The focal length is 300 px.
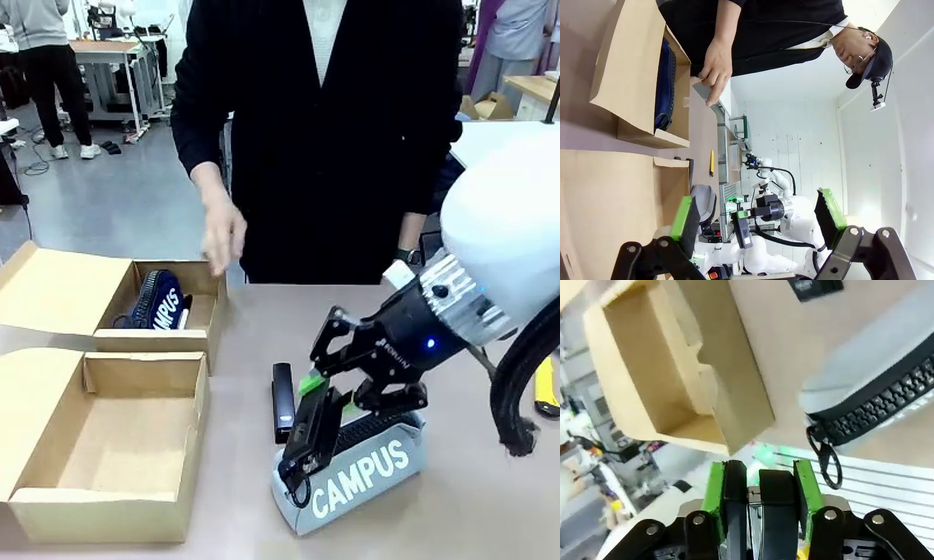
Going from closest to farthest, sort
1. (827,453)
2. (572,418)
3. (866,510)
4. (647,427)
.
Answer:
(827,453) → (647,427) → (866,510) → (572,418)

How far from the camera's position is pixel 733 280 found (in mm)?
314

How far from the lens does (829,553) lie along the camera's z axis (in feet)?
0.285

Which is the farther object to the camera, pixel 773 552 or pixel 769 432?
pixel 769 432

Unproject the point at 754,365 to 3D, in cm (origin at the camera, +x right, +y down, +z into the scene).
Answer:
(0.9, -6.5, 35.6)

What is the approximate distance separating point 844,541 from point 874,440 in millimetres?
228

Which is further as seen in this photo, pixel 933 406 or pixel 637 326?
pixel 637 326

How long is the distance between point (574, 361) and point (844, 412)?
10.472 feet

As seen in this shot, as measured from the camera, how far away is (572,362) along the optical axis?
2.708 metres

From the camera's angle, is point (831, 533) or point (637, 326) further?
point (637, 326)

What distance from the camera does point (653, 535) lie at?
0.333 feet

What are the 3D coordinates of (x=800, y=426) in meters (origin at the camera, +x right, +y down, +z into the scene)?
(0.066, 0.008, 0.366)

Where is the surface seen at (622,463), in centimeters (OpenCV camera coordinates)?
(-92.1, 32.5, 208.6)

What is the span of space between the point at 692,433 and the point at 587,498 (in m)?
3.398

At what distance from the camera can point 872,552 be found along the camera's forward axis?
95 millimetres

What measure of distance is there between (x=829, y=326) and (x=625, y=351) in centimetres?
30.7

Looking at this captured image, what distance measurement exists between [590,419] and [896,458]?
2.084 m

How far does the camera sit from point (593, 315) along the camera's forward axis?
420mm

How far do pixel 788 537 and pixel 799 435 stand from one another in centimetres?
25.8

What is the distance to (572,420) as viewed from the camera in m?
2.092

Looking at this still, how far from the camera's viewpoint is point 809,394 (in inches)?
8.93

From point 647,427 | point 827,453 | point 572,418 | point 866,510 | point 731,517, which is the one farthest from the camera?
point 572,418

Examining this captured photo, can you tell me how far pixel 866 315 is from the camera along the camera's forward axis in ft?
0.779
